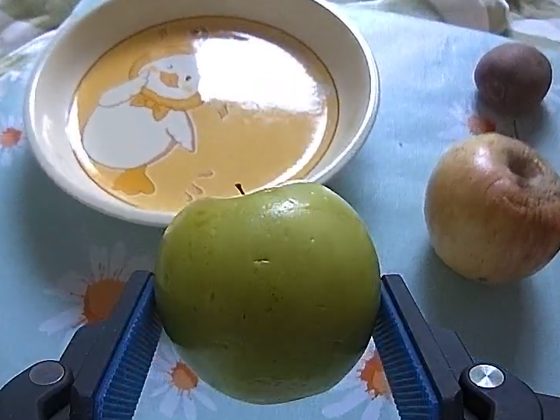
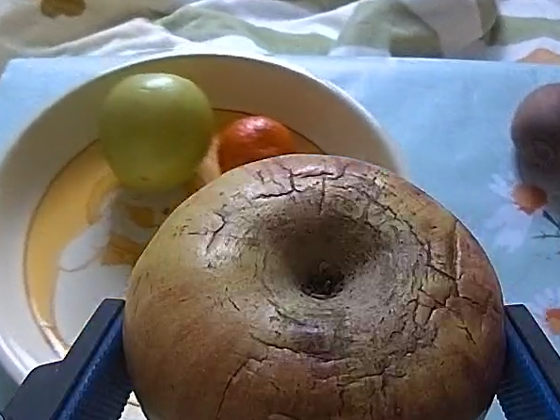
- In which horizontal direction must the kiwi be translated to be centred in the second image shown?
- left
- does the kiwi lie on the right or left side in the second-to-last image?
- right
